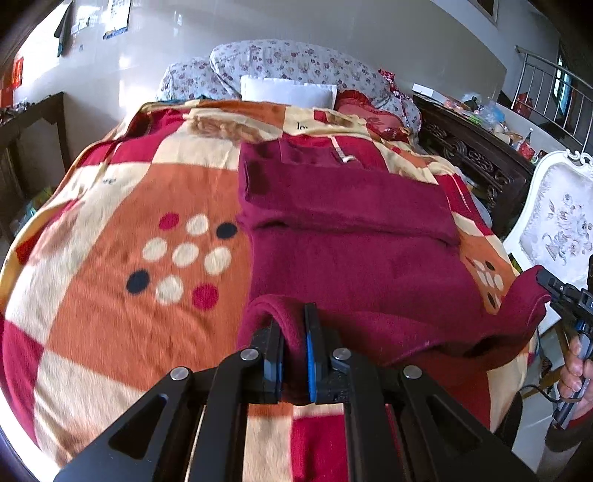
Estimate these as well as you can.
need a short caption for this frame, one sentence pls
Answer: A gripper works with fabric on a bed in a furnished room.
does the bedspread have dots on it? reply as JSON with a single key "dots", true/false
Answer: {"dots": true}
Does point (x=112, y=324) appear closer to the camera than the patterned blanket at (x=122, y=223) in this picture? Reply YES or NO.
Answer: YES.
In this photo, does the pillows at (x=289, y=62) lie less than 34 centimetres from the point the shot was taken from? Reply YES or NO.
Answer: NO.
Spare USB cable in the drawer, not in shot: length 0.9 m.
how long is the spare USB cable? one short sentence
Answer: The spare USB cable is 0.9 m long.
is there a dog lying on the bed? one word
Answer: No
